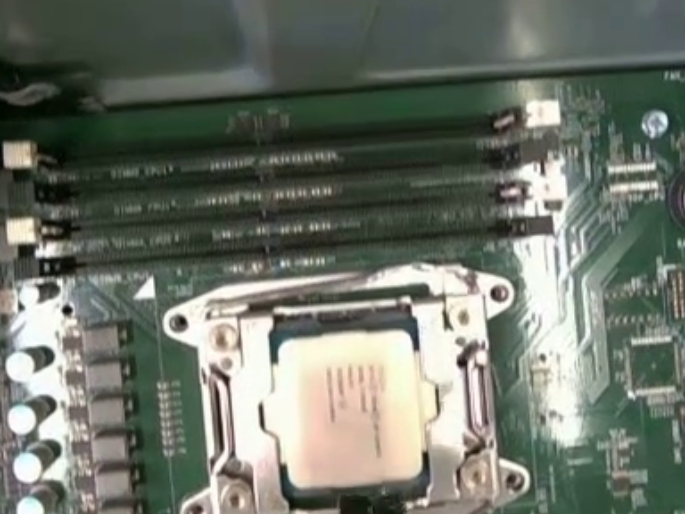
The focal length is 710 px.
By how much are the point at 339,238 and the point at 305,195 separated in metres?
0.016

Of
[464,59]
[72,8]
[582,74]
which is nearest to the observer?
[72,8]

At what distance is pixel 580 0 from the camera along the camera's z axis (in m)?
0.150

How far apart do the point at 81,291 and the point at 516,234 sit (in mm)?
127

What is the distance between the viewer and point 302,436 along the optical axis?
20.1 cm

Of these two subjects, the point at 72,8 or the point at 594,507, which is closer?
the point at 72,8

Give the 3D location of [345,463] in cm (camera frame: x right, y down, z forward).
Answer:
(0.1, 5.8, 20.1)

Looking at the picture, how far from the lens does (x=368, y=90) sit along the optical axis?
0.208m

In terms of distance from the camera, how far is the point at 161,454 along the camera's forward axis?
0.674 feet

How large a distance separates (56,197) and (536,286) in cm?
14.2

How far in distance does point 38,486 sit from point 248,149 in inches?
4.53

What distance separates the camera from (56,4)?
13.4cm

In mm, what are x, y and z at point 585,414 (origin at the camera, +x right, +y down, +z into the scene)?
(73, 47, 214)

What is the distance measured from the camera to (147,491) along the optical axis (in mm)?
205

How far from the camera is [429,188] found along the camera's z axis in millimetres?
207

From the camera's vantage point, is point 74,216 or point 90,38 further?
point 74,216

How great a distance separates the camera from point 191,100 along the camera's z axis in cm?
20.6
